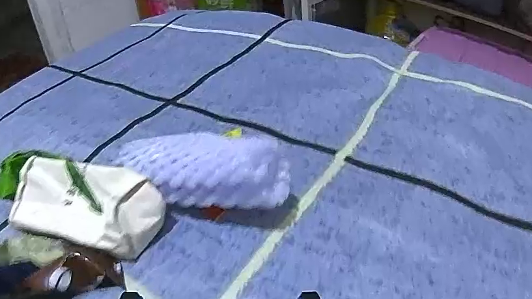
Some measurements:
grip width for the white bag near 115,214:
0.047m
